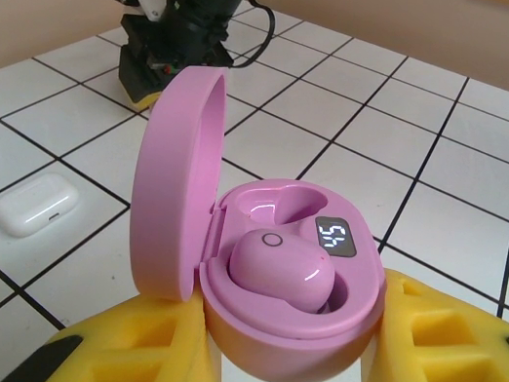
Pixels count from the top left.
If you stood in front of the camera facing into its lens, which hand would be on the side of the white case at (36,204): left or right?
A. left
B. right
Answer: B
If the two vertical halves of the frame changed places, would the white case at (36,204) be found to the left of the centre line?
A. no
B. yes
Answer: A
